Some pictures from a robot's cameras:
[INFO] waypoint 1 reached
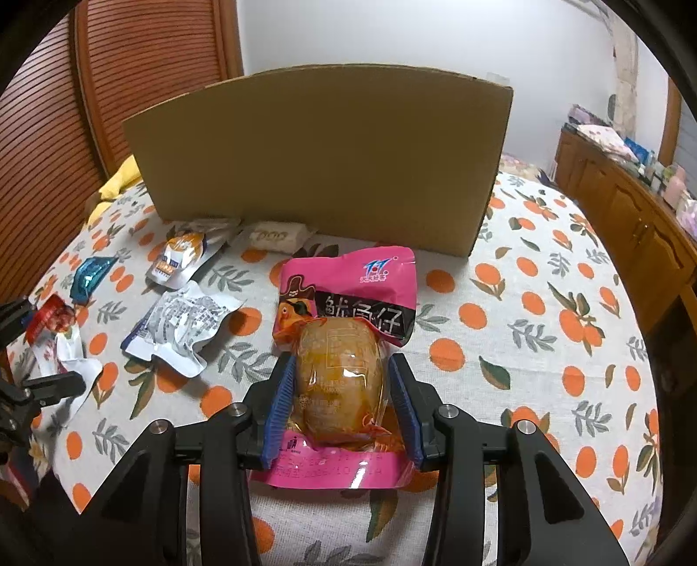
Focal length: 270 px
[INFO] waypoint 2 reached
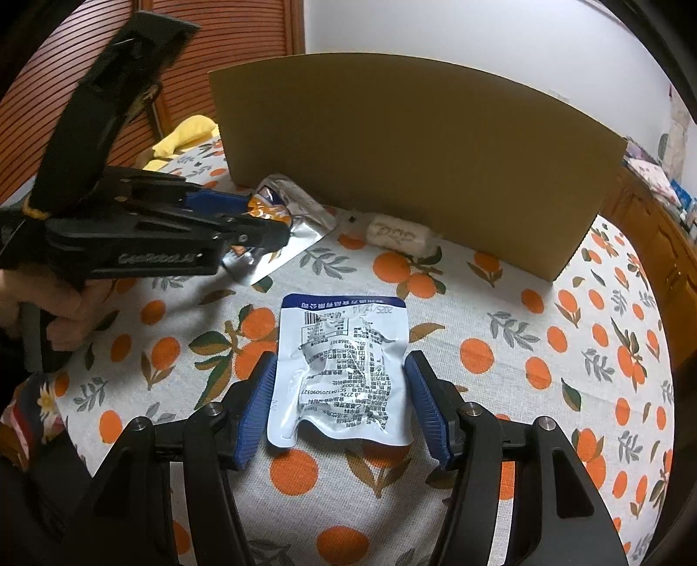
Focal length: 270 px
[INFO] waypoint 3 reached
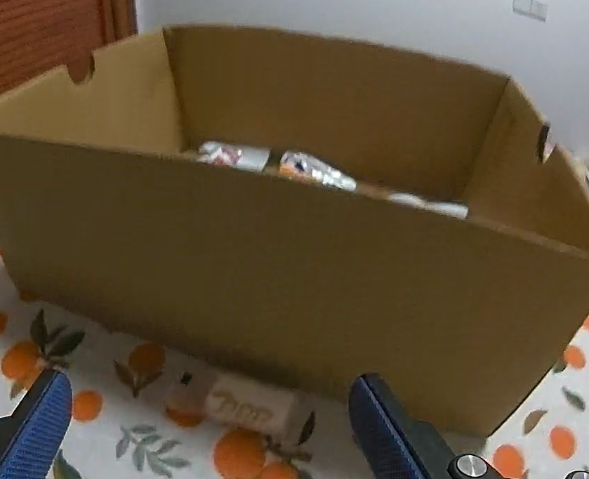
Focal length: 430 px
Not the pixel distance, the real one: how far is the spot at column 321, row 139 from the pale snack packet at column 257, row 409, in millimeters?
about 250 mm
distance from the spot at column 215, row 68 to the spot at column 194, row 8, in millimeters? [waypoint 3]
about 1931 mm
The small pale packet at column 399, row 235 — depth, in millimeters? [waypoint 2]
about 167 mm
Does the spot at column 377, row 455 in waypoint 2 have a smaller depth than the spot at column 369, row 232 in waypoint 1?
yes
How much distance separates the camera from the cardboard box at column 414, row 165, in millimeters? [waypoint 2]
about 151 mm
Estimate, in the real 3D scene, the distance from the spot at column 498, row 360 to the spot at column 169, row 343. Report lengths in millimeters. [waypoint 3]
about 162 mm
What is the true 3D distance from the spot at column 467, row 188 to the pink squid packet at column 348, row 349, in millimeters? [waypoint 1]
about 117 mm
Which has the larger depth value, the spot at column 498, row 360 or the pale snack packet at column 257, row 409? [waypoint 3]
the pale snack packet at column 257, row 409
